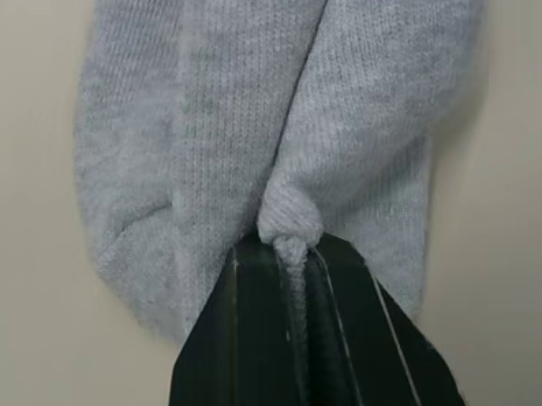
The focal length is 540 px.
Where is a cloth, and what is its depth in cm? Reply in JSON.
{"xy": [272, 71], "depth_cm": 8.7}
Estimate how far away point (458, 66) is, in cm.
8.5
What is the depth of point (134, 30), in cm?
10.8
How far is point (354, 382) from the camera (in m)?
0.060
